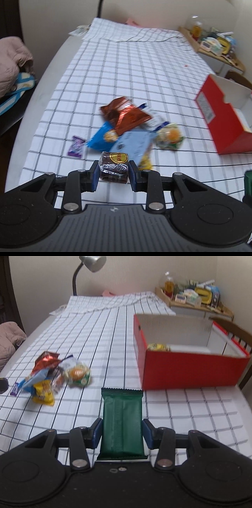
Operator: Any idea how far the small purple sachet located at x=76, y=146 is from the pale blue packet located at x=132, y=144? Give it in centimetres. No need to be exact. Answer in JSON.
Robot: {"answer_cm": 11}
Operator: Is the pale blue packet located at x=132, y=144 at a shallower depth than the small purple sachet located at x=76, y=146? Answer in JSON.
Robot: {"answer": true}
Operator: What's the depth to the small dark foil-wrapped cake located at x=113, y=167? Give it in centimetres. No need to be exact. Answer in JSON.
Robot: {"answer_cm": 14}
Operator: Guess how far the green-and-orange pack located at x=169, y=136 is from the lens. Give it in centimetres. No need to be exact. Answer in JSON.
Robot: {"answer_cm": 29}
